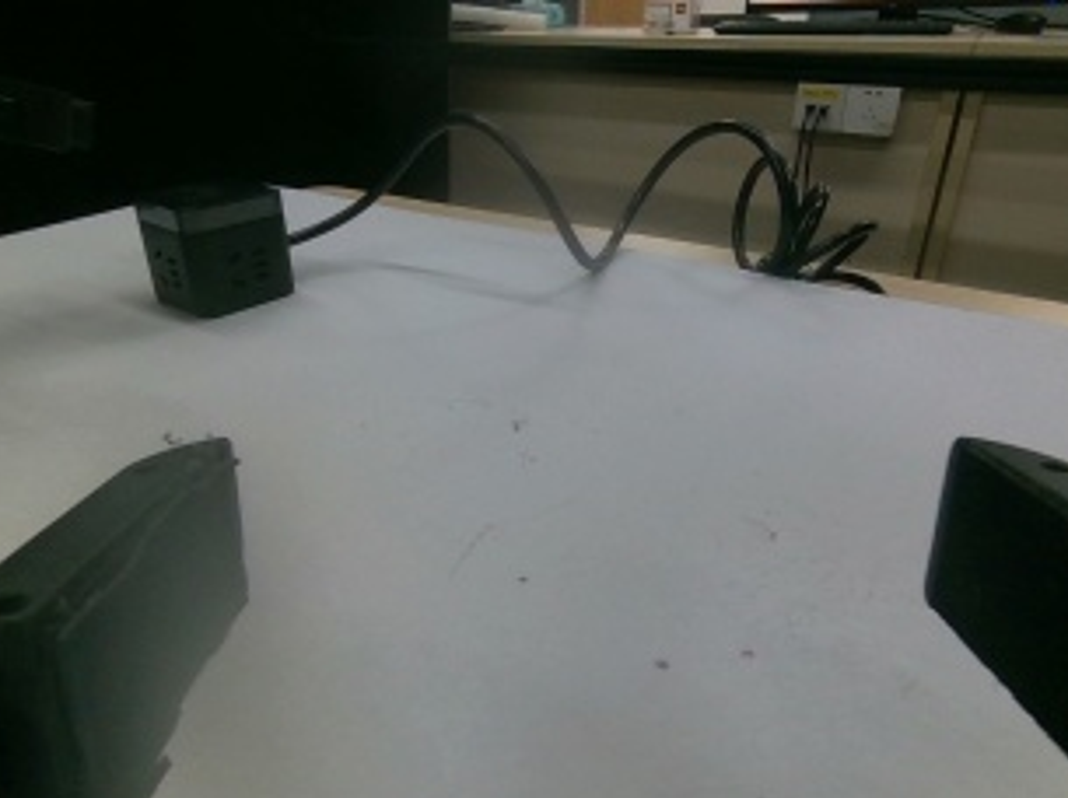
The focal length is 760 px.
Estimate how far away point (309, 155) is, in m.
1.14
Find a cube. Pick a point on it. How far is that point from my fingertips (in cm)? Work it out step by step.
Where the fingertips would meet: at (577, 463), depth ~ 11.2 cm
Cube: at (211, 250), depth ~ 37.6 cm
Ahead = object depth - fingertip depth = 37.6 - 11.2 = 26.4 cm
Right of the fingertips ~ -16.0 cm
Down from the fingertips ~ -9.0 cm
Total distance = sqrt(ahead**2 + right**2 + down**2) = sqrt(26.4**2 + (-16.0)**2 + (-9.0)**2) = 32.2 cm
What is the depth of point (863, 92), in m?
1.31
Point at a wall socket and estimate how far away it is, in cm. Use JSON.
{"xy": [849, 110], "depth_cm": 132.7}
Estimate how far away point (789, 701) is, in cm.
17.6
